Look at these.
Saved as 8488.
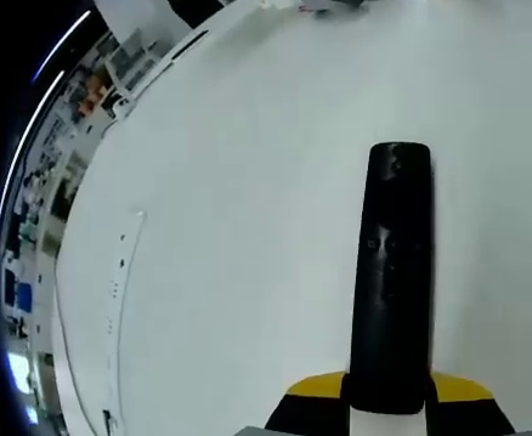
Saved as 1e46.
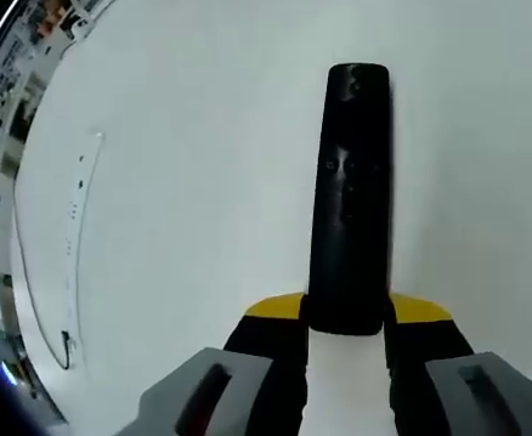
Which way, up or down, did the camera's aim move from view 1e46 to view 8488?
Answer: Up
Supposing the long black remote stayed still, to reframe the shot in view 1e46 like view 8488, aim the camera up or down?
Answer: Up
